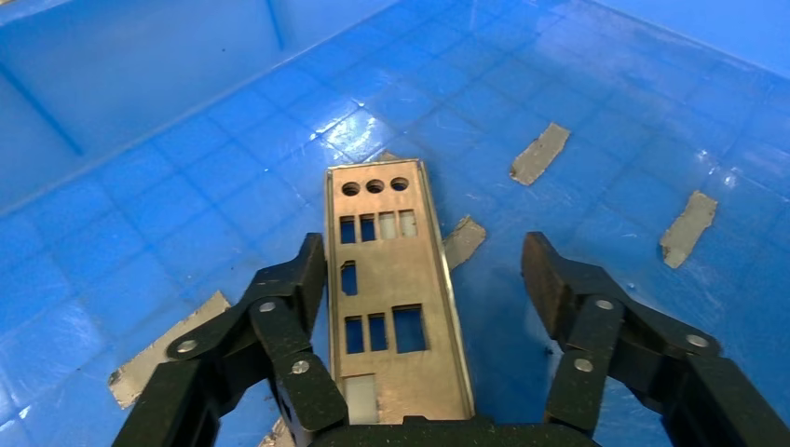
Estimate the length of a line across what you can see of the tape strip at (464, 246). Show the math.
Physical size ≈ 1.2 cm
Endpoints: (450, 235), (473, 254)
Size in pixels = √((473 - 450)² + (254 - 235)²) = 30 px
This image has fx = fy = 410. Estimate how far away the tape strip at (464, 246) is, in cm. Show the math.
Distance from the camera = focal length × physical size / size in pixels = 410 × 1.2 / 30 = 16.4 cm
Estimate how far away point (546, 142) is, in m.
0.198
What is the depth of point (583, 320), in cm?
10.3
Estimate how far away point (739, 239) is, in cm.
16.4
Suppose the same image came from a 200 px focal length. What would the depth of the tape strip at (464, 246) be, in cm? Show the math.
Distance from the camera = focal length × physical size / size in pixels = 200 × 1.2 / 30 = 8.0 cm
